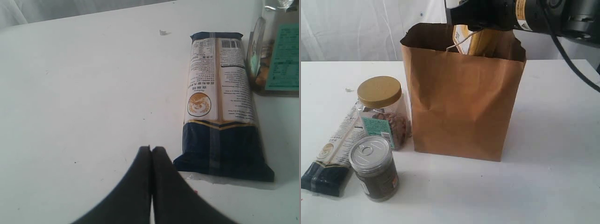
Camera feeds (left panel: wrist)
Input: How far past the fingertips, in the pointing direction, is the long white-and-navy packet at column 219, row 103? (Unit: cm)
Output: About 16 cm.
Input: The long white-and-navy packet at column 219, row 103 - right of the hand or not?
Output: Yes.
